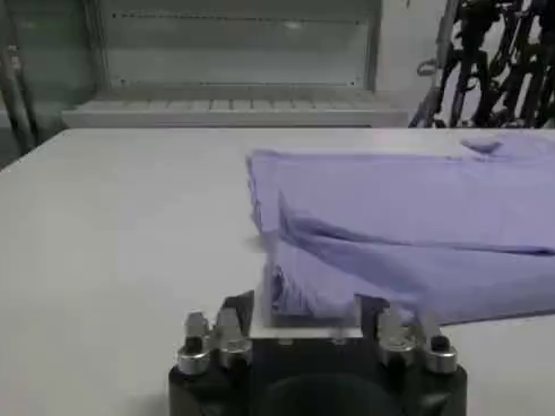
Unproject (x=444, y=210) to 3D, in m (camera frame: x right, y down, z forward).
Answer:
(0.167, 0.003, 0.369)

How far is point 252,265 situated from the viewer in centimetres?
28.4

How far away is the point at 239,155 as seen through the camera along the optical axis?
1.635 ft

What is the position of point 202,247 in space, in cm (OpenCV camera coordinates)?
(-6.0, 3.2, 30.4)

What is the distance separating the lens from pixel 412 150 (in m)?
0.538

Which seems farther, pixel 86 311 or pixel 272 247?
pixel 272 247

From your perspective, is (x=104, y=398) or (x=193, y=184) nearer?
(x=104, y=398)

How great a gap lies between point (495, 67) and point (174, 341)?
44.68 inches

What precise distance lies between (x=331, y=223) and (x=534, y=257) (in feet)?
0.536

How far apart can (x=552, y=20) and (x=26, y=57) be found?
4.700 ft

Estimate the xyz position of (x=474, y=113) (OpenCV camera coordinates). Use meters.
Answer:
(0.599, -0.287, 1.125)

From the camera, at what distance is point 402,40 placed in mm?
1286

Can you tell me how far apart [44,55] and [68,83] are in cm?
12.3

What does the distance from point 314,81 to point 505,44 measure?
58.2 centimetres

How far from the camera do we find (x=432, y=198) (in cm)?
39.5

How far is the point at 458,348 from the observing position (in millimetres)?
216

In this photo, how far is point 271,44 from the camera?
49.19 inches

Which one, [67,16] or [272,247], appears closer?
[272,247]

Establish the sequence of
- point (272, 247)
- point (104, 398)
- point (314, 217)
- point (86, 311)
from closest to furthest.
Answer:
1. point (104, 398)
2. point (86, 311)
3. point (272, 247)
4. point (314, 217)

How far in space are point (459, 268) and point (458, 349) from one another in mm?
81

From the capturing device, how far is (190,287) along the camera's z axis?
0.850ft

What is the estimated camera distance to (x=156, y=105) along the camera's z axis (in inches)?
40.48

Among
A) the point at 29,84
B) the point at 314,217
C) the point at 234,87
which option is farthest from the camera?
the point at 234,87
